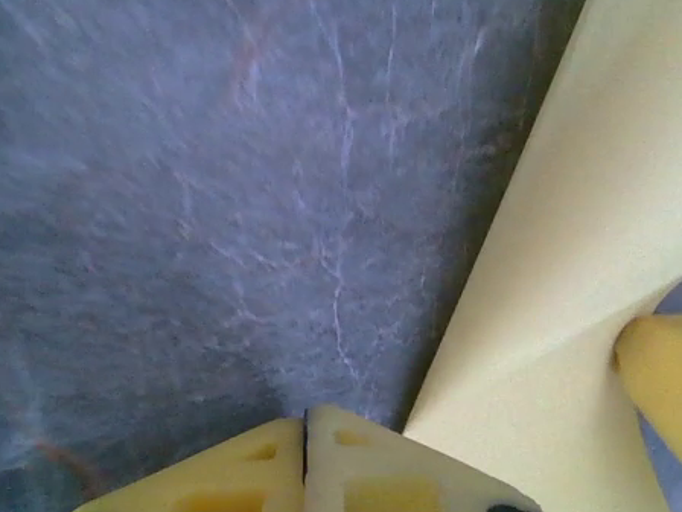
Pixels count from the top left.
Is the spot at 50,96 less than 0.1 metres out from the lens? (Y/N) Y
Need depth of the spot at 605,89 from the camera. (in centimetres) About 11.2 centimetres
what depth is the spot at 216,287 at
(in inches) About 3.3 inches
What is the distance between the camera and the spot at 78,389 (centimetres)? About 7.5 centimetres
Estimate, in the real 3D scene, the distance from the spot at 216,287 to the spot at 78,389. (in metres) About 0.022 metres
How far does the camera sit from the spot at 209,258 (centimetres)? About 8.1 centimetres
